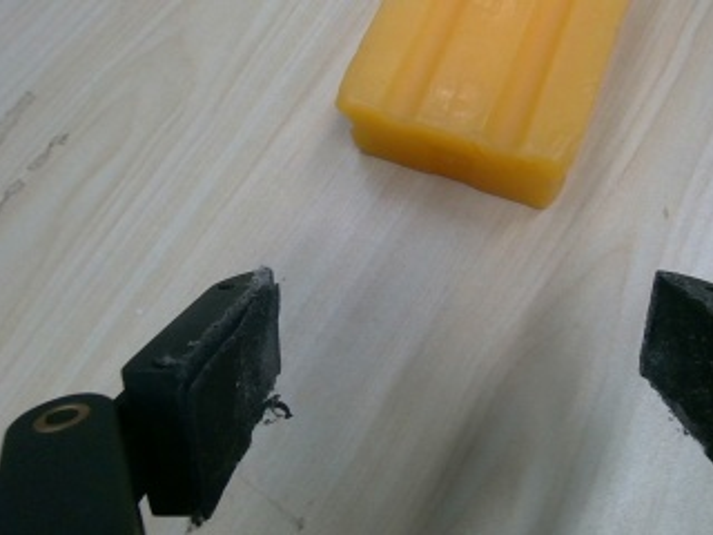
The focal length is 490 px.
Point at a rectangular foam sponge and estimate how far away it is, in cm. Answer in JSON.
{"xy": [484, 85], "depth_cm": 13.5}
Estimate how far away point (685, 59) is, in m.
0.165
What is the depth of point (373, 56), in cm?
14.2
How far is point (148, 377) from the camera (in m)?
0.063
